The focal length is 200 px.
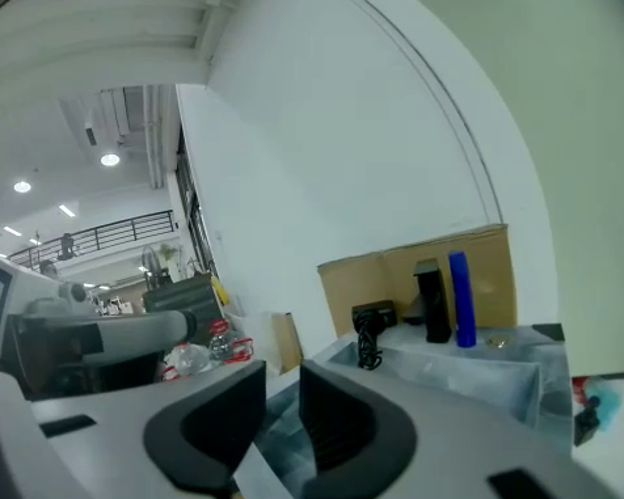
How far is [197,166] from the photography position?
1919 mm

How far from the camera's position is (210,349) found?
0.988 meters

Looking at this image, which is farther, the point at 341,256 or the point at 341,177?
the point at 341,256

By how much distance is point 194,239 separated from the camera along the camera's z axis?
4379 millimetres

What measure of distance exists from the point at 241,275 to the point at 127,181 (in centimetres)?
569.9

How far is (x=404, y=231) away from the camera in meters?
0.505

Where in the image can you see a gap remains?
(283,371)

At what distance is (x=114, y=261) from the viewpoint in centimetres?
388.3

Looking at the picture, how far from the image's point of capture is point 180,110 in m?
2.030

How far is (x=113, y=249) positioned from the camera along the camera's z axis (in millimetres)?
3903

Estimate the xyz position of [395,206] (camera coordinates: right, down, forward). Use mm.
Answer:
(219, -114, 511)

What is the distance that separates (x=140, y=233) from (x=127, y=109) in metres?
3.374

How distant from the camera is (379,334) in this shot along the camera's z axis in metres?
0.475

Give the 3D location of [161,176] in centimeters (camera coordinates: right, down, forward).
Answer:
(-431.8, -227.3, 470.4)

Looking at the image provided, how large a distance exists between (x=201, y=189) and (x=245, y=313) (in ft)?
4.720

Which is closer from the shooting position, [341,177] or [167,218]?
[341,177]

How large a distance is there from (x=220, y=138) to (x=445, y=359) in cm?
166.1

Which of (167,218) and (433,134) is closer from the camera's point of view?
(433,134)
